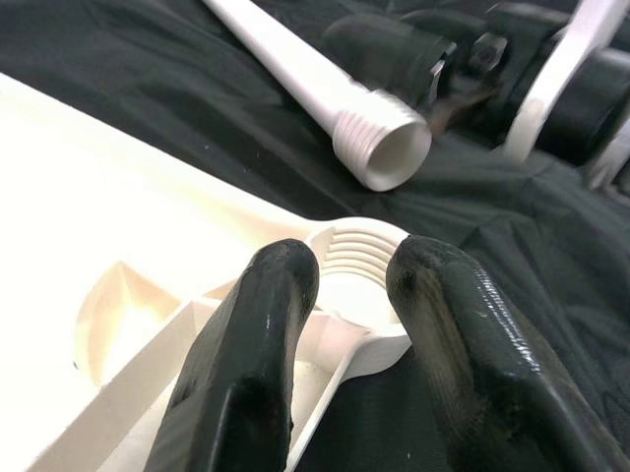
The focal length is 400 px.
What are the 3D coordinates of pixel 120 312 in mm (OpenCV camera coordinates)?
(-63, 25, 127)

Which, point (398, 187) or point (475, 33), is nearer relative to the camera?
point (475, 33)

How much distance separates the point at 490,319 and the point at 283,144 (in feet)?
0.578

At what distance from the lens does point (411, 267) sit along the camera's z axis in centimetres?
8.5

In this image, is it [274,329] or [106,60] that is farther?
[106,60]

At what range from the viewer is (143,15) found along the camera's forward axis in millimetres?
290

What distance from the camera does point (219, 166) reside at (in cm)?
19.9

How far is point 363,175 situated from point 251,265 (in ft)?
0.417

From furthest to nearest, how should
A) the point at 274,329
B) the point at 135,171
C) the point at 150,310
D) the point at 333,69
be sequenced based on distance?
the point at 333,69, the point at 135,171, the point at 150,310, the point at 274,329

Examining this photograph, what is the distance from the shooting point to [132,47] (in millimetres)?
259

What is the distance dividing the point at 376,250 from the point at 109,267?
0.093 metres

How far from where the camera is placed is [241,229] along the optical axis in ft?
0.502

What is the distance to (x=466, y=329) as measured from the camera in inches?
2.48

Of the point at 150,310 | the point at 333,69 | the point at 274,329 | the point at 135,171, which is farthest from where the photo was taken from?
the point at 333,69

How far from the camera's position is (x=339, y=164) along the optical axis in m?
0.221

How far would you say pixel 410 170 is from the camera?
21.1 cm

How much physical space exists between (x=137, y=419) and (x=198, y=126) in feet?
0.505

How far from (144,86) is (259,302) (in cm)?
21.0

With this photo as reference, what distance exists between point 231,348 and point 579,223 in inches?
9.16

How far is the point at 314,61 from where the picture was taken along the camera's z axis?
0.759ft

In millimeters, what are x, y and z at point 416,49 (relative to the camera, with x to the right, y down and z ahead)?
(43, -82, 177)

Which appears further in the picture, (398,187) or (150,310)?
(398,187)

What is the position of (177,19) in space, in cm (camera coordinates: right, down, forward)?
(-10.8, -16.3, 30.2)
